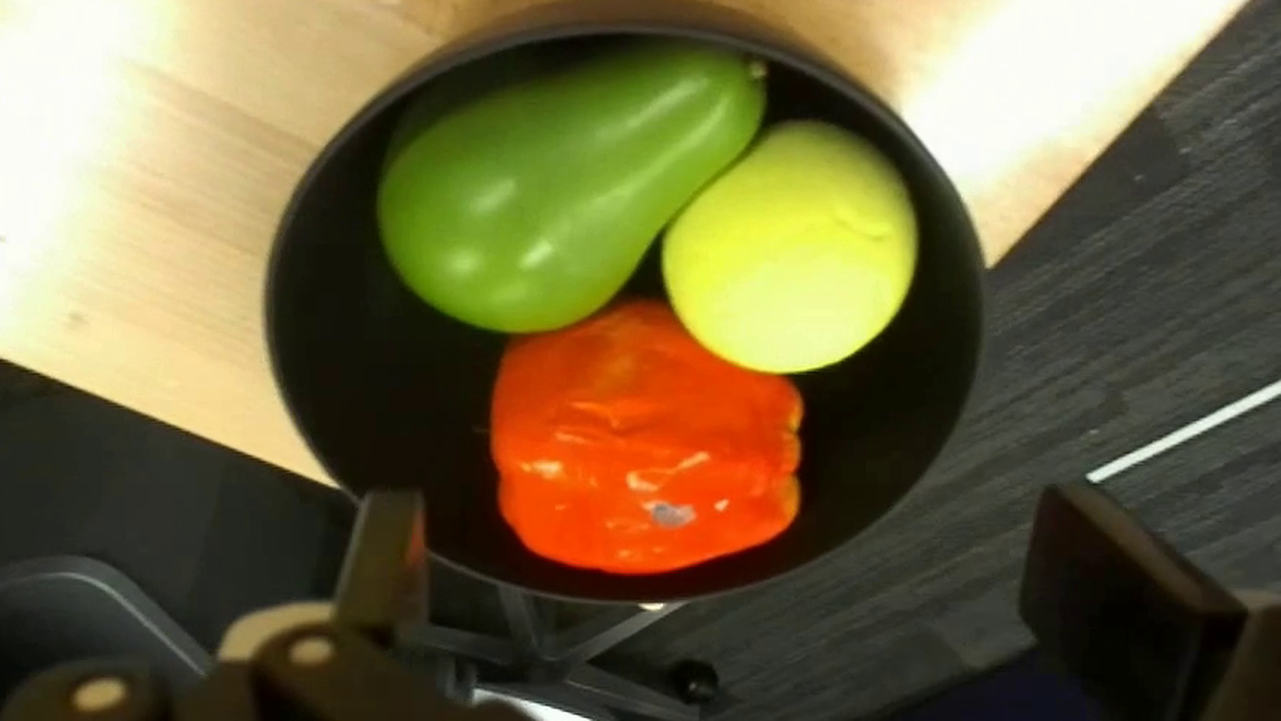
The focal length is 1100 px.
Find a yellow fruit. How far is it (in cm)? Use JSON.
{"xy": [795, 250], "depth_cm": 24.5}
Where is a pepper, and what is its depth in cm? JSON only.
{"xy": [653, 451], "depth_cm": 26.8}
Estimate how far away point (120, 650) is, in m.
1.218
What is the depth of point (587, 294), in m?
0.258
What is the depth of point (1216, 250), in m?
1.259
